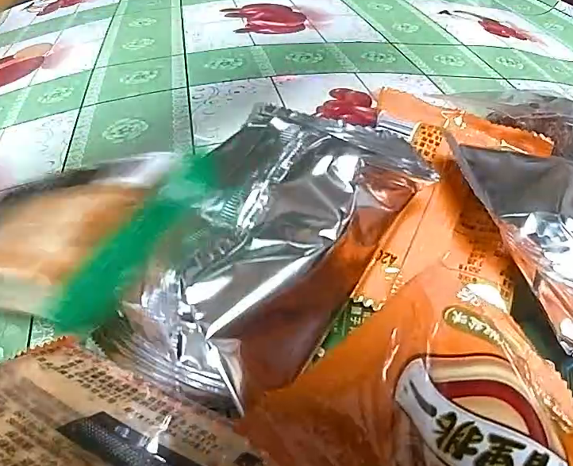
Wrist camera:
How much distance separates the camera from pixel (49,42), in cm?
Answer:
About 36.1 centimetres.
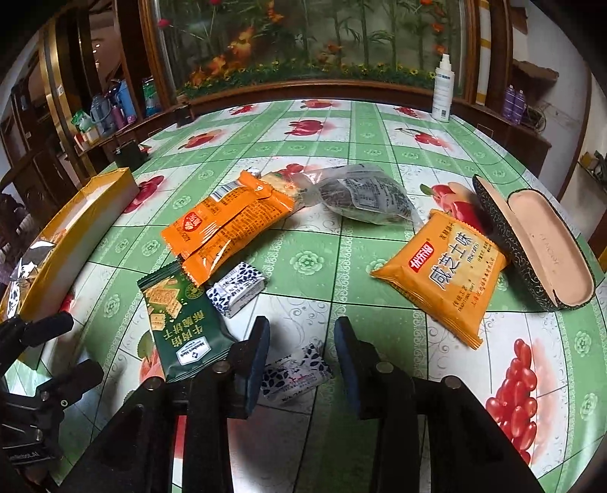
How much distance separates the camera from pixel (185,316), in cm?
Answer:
About 13.1 centimetres.
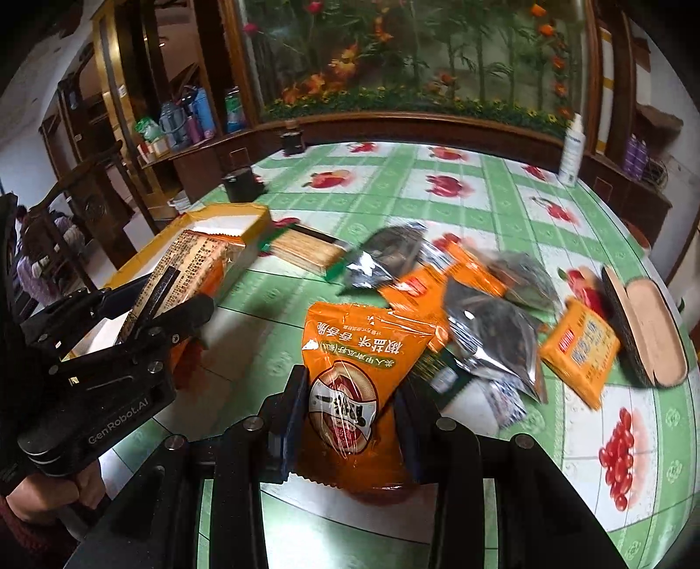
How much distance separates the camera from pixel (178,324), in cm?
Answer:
About 12.5 centimetres.
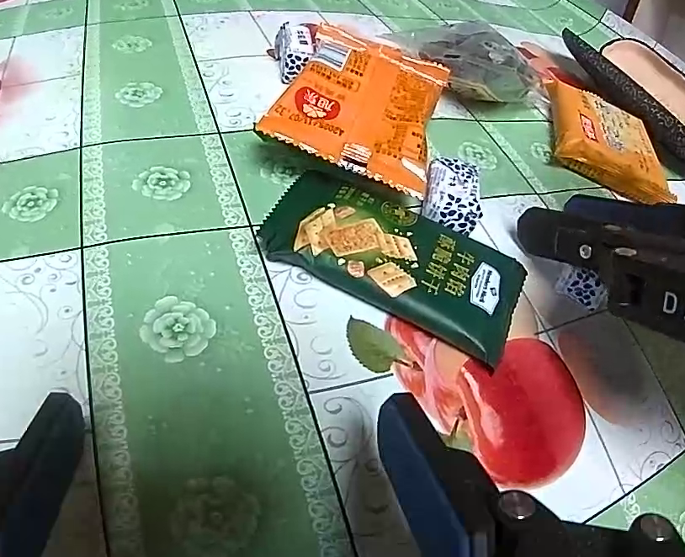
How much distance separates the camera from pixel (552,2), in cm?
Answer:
About 46.5 centimetres.
